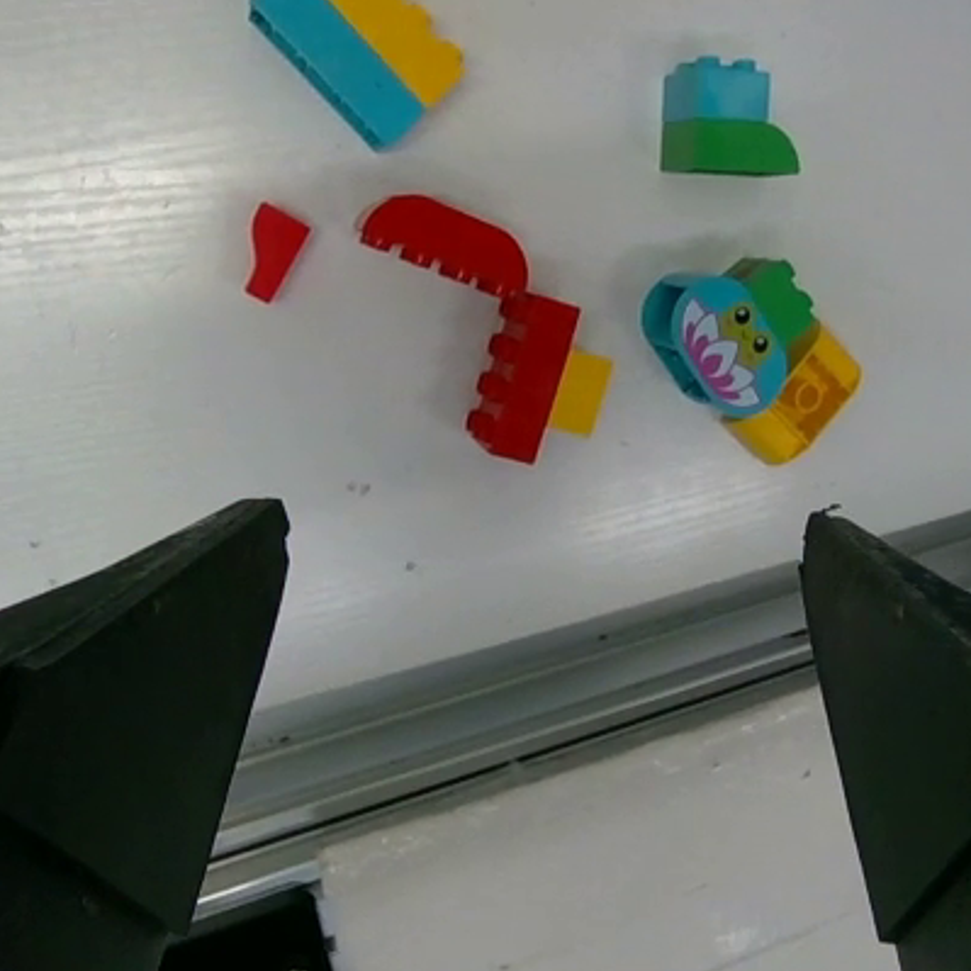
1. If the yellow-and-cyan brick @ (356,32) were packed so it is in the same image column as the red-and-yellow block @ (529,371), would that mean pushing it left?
No.
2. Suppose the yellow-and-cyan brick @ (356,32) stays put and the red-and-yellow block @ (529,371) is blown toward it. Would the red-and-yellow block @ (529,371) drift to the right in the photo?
No.
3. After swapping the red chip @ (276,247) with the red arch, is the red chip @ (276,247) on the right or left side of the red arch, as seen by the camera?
Right.
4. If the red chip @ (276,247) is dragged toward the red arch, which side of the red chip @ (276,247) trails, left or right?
Left.
